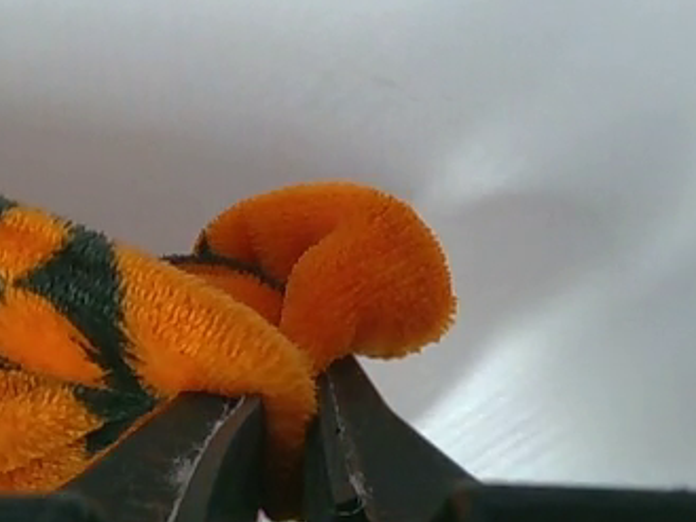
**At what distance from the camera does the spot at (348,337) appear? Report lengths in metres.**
The camera is 0.136 m from the spot at (348,337).

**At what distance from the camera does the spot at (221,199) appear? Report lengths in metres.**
The camera is 0.278 m from the spot at (221,199).

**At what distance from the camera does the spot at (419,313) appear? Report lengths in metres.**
The camera is 0.148 m from the spot at (419,313).

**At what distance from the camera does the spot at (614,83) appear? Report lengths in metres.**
The camera is 0.235 m from the spot at (614,83).

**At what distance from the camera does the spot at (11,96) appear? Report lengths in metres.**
The camera is 0.308 m from the spot at (11,96).

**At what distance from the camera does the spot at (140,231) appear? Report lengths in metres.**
The camera is 0.289 m from the spot at (140,231).

